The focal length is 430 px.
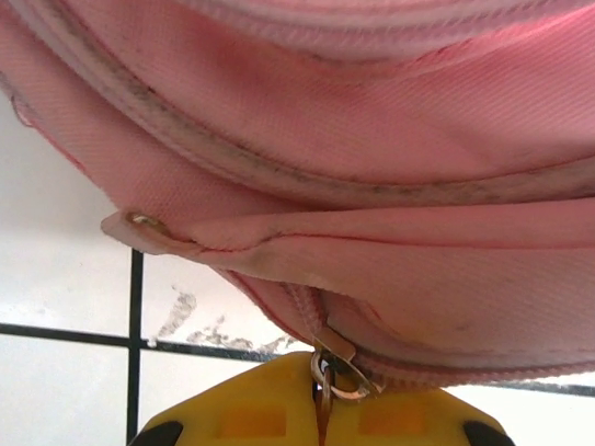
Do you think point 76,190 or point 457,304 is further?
point 76,190

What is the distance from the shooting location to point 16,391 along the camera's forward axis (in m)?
0.15

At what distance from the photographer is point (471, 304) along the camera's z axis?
0.07 meters

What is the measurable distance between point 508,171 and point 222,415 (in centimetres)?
6.2

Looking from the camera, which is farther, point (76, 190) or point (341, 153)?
point (76, 190)

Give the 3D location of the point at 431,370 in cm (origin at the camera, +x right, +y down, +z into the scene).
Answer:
(2.2, 2.4, 7.0)

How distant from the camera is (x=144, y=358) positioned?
146 mm

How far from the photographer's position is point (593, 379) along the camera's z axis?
0.14m

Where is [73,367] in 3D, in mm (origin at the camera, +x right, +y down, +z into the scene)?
(-75, 49, 148)

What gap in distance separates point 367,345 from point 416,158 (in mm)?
33

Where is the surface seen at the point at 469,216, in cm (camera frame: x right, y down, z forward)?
(2.8, -0.1, 6.9)

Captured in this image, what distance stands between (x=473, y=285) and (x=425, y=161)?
2.3cm

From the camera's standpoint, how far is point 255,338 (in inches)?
5.62

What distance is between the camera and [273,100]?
76mm

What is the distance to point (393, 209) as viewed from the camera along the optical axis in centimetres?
7.1

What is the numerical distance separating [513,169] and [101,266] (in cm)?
12.2

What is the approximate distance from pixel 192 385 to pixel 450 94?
0.12 metres

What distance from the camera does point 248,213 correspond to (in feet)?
0.27

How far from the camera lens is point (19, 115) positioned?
128mm

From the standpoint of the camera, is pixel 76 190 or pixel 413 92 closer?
pixel 413 92
